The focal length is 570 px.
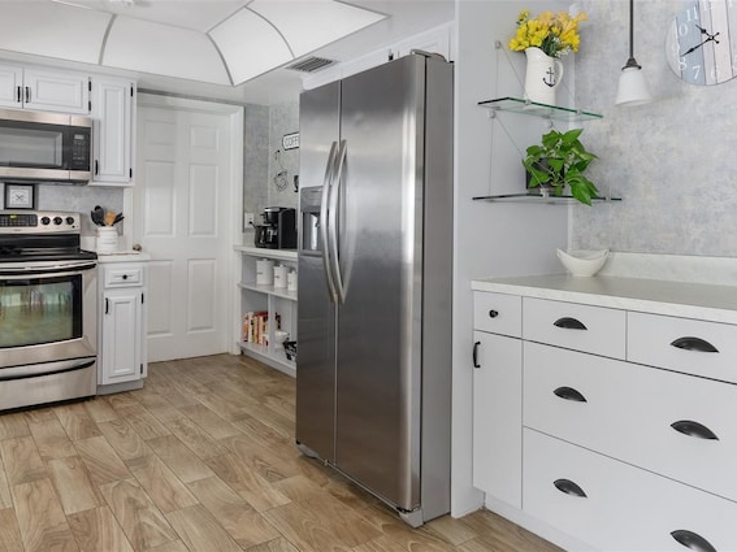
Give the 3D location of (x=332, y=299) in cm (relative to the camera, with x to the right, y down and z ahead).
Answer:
(-16, 10, 252)

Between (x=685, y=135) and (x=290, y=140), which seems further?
(x=290, y=140)

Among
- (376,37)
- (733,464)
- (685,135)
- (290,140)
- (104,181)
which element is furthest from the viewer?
(290,140)

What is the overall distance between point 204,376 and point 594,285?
3.14 m

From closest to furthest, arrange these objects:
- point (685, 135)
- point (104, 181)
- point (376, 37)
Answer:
point (685, 135) → point (376, 37) → point (104, 181)

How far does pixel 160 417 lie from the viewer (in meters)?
3.41

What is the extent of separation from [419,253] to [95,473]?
1.82 m

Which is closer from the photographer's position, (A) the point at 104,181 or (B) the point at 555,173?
(B) the point at 555,173

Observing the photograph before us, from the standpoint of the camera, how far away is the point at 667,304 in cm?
165

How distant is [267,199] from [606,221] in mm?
3337

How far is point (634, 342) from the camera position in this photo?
5.73 ft

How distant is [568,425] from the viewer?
1.96 metres

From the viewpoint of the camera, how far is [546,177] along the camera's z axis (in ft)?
7.47

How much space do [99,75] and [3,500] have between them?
284cm

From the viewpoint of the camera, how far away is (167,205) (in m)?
4.69

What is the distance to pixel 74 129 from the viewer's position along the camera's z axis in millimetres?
3757

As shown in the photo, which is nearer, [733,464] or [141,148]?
[733,464]

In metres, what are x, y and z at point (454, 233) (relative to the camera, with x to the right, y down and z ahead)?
(0.34, -0.17, 2.24)

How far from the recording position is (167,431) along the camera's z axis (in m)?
3.17

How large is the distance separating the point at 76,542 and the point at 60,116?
9.12 ft

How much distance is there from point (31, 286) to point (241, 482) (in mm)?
1951

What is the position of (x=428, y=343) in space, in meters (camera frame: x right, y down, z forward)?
(0.23, 0.26, 2.20)

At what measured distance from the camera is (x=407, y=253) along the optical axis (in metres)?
2.15
